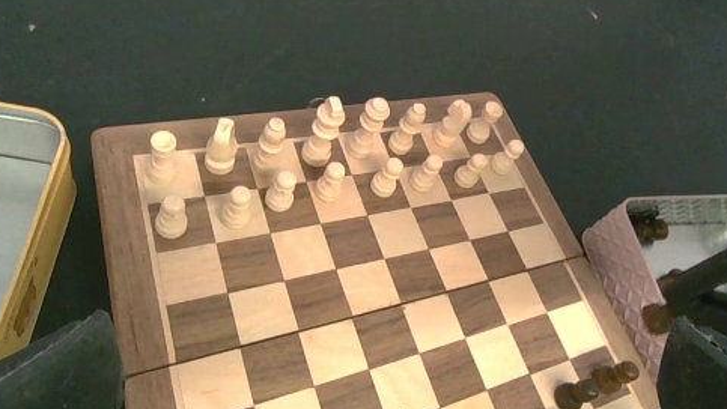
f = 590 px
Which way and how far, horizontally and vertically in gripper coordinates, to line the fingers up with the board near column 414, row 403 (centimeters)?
1.0 cm to the right, 17.8 cm down
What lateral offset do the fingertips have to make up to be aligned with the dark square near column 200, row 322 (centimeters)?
9.7 cm to the left
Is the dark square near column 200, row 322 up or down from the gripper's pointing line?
down
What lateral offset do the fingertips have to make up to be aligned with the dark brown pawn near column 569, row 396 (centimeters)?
9.6 cm to the right
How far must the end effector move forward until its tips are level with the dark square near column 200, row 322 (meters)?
approximately 0.155 m
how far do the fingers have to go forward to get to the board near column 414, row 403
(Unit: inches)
approximately 5.8 in
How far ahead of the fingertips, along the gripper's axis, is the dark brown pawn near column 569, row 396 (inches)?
approximately 6.4 in
